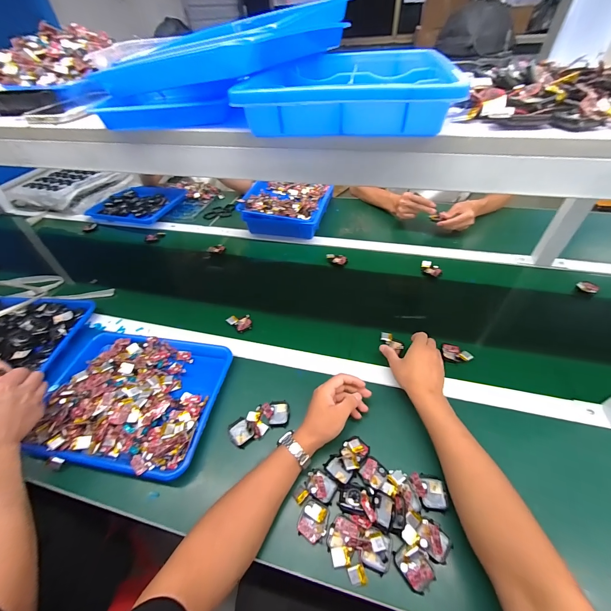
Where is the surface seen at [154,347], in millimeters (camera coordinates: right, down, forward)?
(-314, 88, 600)

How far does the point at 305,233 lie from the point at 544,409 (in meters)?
0.695

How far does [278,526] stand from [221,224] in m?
0.889

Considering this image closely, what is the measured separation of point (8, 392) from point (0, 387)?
0.042ft

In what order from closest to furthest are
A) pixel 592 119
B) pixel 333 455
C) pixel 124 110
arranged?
pixel 592 119
pixel 124 110
pixel 333 455

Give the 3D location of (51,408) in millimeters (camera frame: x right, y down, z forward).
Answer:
(-449, 181, 510)

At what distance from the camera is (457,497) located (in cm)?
37.2

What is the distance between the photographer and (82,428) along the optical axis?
487 millimetres

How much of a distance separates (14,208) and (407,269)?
57.56 inches

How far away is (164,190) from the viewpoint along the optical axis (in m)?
1.075

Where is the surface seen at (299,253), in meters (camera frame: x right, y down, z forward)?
(-0.020, -0.171, 0.952)

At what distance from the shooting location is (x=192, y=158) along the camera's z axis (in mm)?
381

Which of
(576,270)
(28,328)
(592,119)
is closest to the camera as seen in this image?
(592,119)

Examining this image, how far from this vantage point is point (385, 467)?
0.450 meters

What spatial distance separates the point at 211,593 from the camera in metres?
0.333

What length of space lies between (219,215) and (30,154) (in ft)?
2.052

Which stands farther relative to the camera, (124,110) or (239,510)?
(239,510)

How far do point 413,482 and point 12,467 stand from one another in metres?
0.579

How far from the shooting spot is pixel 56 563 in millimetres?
551

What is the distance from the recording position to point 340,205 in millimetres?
1044

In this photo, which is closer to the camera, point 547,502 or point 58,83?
point 58,83

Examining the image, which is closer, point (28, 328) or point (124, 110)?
point (124, 110)

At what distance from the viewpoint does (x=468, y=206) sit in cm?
82.9
